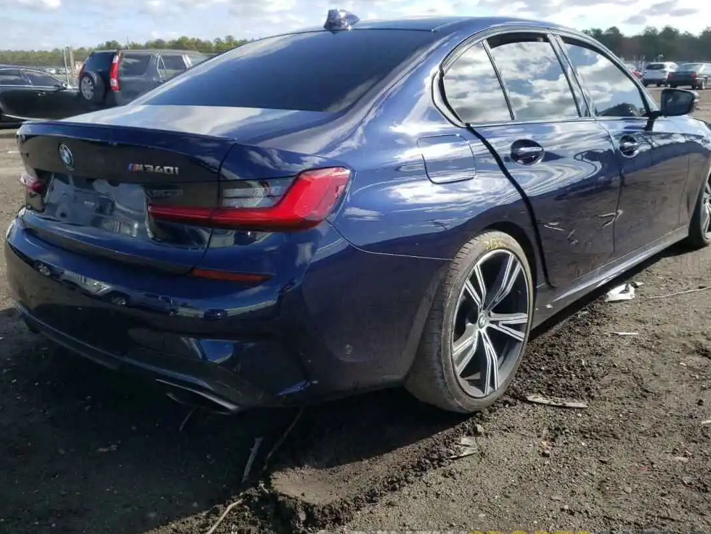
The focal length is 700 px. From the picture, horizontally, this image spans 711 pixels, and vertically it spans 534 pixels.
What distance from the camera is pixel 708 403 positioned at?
120 inches

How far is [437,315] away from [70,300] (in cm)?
134

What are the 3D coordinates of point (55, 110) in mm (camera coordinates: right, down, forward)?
(-7106, -3715, 16566)

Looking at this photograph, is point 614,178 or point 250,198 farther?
point 614,178

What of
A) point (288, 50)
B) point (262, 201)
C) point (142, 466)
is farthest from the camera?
point (288, 50)

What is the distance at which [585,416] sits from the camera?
2963mm

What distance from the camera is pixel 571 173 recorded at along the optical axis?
3.29 meters

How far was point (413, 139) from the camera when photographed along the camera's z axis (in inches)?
102

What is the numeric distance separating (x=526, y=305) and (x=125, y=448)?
70.6 inches

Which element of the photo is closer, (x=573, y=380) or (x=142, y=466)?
(x=142, y=466)

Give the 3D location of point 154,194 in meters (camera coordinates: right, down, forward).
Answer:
(-0.66, -0.24, 2.28)

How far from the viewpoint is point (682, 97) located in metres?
4.37

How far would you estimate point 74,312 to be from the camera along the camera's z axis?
8.22 feet

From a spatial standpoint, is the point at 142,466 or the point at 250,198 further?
the point at 142,466

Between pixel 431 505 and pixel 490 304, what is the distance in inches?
36.4

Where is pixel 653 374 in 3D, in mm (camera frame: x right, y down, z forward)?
(1429, 513, 3331)

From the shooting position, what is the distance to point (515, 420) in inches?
117

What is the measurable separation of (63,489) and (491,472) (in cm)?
155

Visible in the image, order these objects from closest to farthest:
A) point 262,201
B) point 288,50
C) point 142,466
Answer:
point 262,201
point 142,466
point 288,50

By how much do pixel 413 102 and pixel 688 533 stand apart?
1.77 meters

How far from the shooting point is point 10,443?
276 cm

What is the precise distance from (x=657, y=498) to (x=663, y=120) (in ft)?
9.28

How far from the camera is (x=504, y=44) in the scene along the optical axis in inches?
130
